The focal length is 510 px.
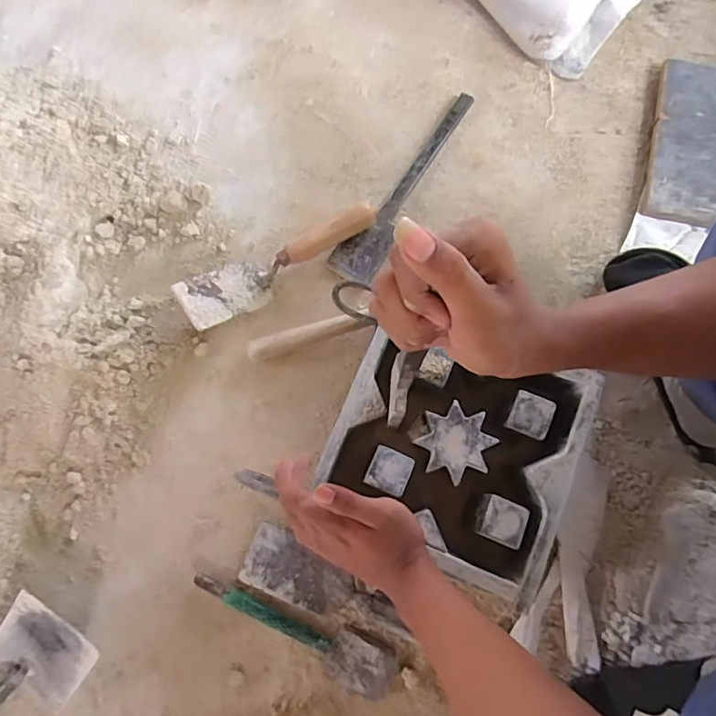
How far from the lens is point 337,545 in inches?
16.98

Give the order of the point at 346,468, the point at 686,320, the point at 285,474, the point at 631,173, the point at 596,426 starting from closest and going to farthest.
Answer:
the point at 686,320, the point at 285,474, the point at 346,468, the point at 596,426, the point at 631,173

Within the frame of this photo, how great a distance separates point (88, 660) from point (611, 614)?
567 millimetres

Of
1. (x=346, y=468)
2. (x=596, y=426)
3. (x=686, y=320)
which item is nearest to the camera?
(x=686, y=320)

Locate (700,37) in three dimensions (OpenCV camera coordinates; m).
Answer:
(0.516, -0.483, 0.733)

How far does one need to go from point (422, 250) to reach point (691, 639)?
589 millimetres

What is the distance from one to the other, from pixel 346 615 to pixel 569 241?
546 mm

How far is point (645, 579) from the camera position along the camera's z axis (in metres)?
0.56

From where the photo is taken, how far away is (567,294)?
65.2 centimetres

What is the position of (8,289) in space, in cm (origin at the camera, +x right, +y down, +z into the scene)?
(-42.0, -8.3, 63.0)

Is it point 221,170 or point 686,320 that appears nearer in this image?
point 686,320

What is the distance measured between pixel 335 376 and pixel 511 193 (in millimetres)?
345

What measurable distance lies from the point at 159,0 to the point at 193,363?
59.0cm

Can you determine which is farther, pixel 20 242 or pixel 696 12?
pixel 696 12

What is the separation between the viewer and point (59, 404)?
61.9 cm

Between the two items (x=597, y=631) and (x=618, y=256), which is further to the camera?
(x=618, y=256)

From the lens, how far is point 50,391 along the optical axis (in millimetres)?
616

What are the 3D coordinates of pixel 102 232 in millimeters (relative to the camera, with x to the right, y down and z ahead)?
(-343, -170, 697)

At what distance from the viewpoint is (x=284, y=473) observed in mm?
449

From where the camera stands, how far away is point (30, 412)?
0.62m

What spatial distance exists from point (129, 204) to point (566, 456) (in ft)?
2.09

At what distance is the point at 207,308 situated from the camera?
2.070 ft

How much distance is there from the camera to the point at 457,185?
685 mm
